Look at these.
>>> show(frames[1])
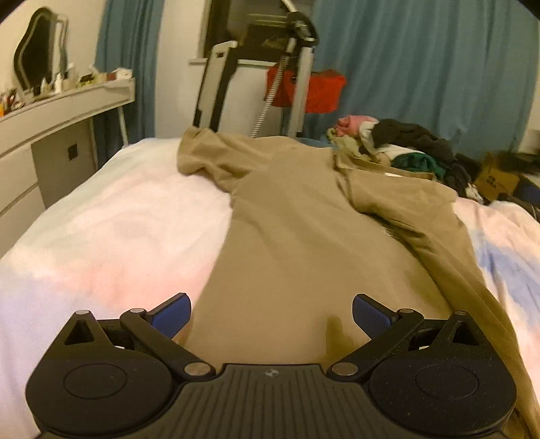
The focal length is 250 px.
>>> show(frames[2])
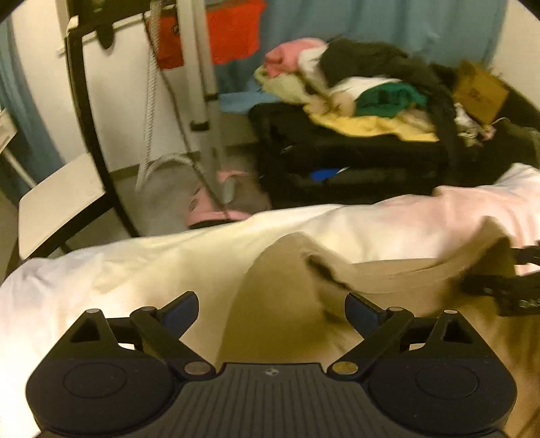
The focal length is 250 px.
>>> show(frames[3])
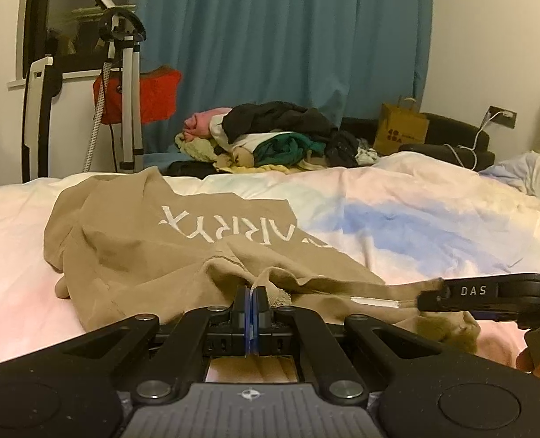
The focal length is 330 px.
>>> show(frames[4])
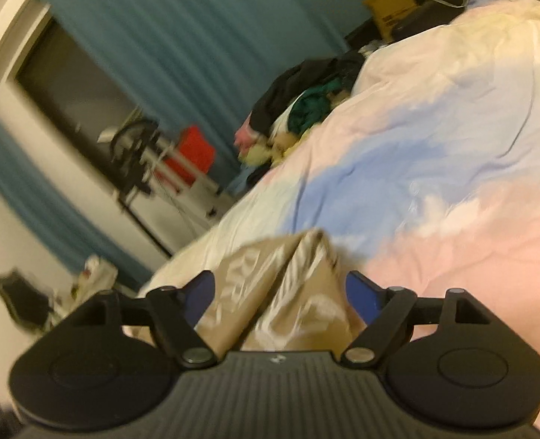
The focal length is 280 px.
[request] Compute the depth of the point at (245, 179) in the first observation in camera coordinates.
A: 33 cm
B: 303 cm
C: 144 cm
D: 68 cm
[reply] A
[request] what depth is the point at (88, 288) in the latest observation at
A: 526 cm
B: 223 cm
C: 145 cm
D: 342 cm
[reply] C
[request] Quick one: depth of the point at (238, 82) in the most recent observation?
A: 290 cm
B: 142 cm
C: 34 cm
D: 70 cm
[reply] B
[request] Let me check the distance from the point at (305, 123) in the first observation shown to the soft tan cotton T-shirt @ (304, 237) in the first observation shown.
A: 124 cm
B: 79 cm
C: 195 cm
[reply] A
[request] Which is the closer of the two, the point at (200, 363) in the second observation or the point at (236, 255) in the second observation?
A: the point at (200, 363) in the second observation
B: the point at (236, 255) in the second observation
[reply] A
